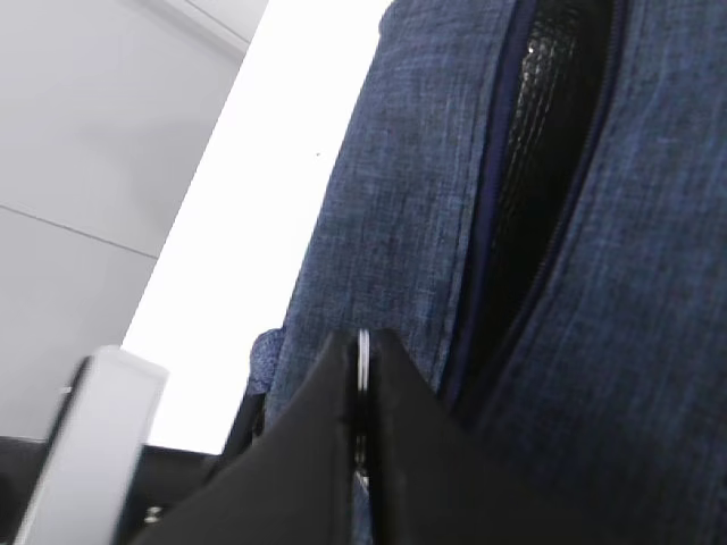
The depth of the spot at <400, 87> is 133 mm.
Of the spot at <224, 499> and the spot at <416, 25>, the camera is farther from the spot at <416, 25>.
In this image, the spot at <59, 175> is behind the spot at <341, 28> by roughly 380 mm.
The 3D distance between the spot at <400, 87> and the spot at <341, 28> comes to 512 mm.
